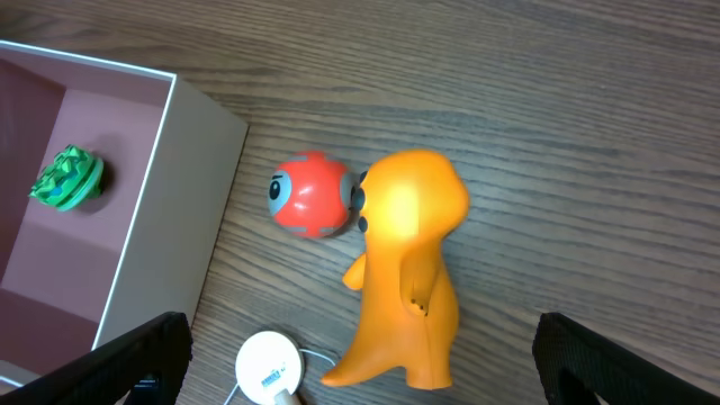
Does the red ball at 311,183 have a width larger than 3.7 centimetres? -> yes
How far do you reckon the red ball at 311,183 is from the painted eye at 281,183 in cm? Number only. -> 1.9
Who is nearer to the camera, the red ball at 311,183 or the green ribbed toy at 69,181? -> red ball
Give the depth of the painted eye at 281,183 relative to the camera. Answer in cm. Number only. -> 22.8
